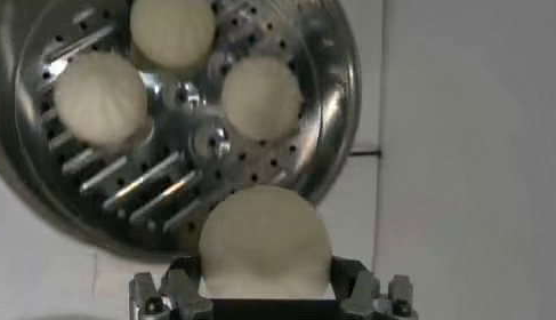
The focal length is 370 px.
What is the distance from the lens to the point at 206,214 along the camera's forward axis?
1.123 feet

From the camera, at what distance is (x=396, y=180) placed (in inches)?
20.92

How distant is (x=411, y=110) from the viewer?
52.2 cm

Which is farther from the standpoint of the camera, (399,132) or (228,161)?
(399,132)

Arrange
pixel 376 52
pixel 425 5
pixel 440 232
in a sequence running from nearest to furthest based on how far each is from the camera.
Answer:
pixel 440 232 → pixel 425 5 → pixel 376 52

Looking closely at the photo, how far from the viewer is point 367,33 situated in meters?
0.602

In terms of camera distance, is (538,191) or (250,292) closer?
(250,292)

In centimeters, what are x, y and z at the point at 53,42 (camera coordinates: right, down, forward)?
(-20.3, -10.6, 32.4)

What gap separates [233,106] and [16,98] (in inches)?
7.30

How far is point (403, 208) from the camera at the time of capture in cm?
50.5

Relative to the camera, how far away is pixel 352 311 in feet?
0.490

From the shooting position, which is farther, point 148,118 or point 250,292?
point 148,118

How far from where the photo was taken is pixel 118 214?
1.050ft

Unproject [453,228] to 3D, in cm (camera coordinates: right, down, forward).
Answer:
(19.0, 7.4, 41.9)

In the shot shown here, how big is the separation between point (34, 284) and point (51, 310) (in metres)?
0.037

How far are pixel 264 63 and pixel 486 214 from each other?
26.2cm

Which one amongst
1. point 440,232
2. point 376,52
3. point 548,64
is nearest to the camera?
point 548,64

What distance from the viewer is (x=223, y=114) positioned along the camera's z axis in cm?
36.1

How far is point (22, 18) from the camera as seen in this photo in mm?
297

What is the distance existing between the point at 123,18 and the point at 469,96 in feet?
1.217

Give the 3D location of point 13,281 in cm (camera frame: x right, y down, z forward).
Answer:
(-30.7, 14.1, 40.1)

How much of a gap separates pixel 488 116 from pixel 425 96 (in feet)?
0.359

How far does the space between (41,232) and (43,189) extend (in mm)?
166
